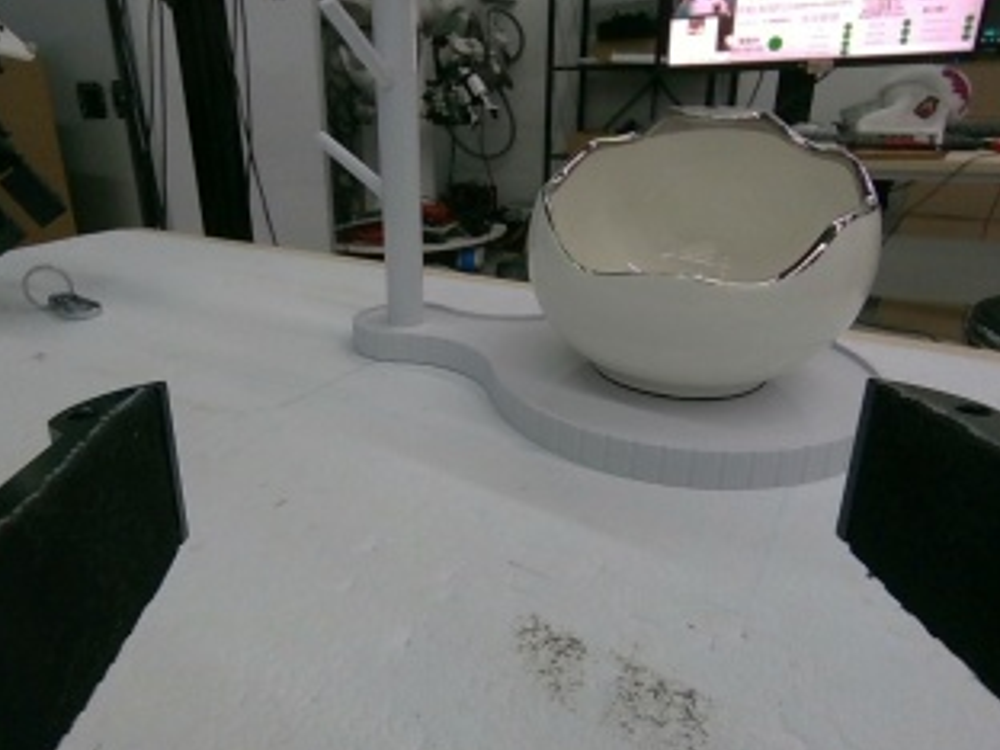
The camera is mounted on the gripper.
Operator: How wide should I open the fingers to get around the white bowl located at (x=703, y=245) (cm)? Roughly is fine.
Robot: Just about 12 centimeters.
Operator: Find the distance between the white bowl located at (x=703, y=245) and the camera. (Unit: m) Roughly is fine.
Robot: It's about 0.32 meters away.
